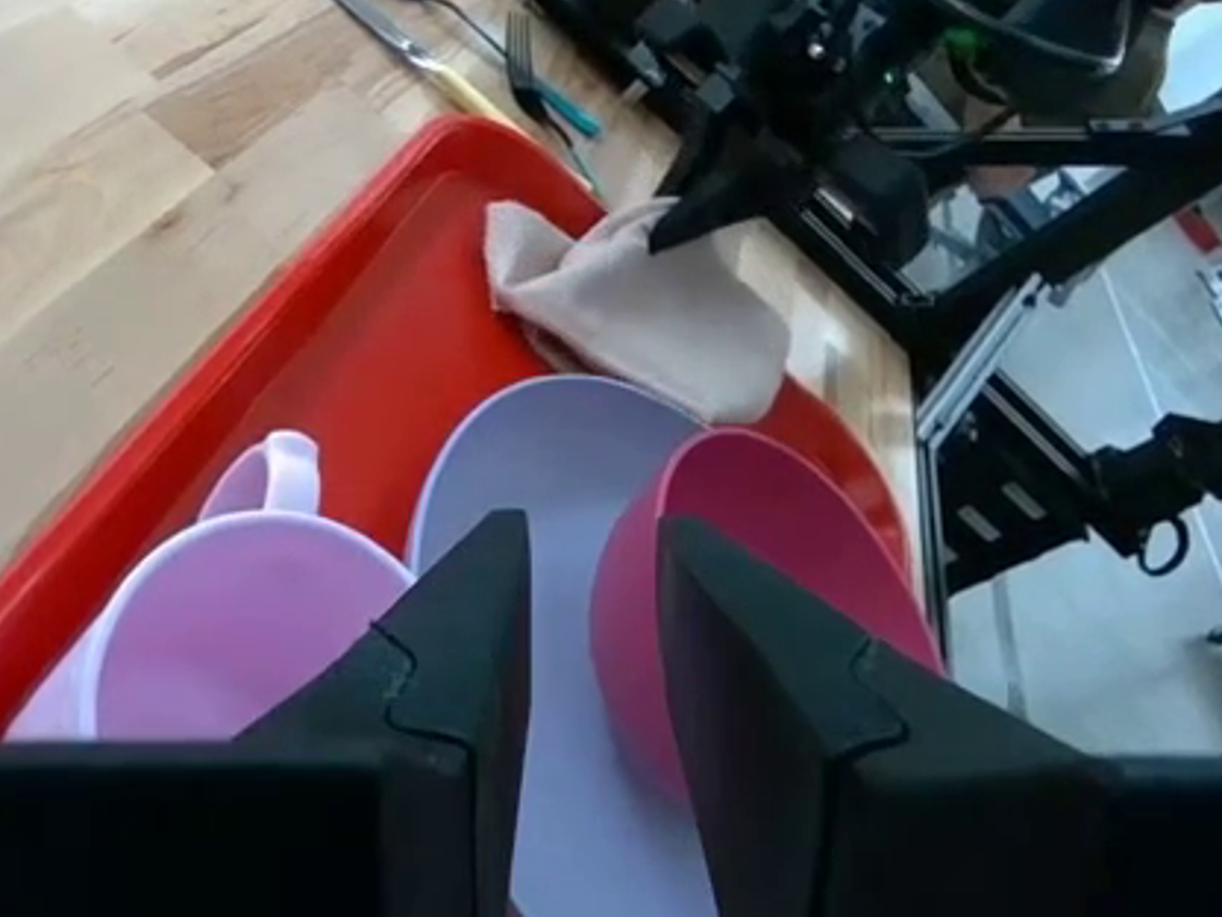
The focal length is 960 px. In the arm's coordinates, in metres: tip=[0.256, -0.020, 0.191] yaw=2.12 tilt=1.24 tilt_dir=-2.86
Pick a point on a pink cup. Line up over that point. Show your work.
Pink cup: pixel (242, 606)
Spot straight below the gripper: below the image
Offset right in the image: about 0.004 m
Offset up in the image: about 0.064 m
Image right, in the arm's axes = (cos(yaw), sin(yaw)) = (cos(2.12), sin(2.12)) = (-0.522, 0.853)
Image up, in the arm's axes = (-sin(yaw), cos(yaw)) = (-0.853, -0.522)
Move = offset right * image right + offset up * image up = 0.004 * (-0.522, 0.853) + 0.064 * (-0.853, -0.522) = (-0.057, -0.030) m
Goal = tip + move = (0.256, -0.020) + (-0.057, -0.030) = (0.199, -0.050) m
Distance to move = sqrt((-0.057)^2 + (-0.030)^2) = 0.064 m
Lined up before moving (within 0.02 m)? 0.064 >= 0.02, so no
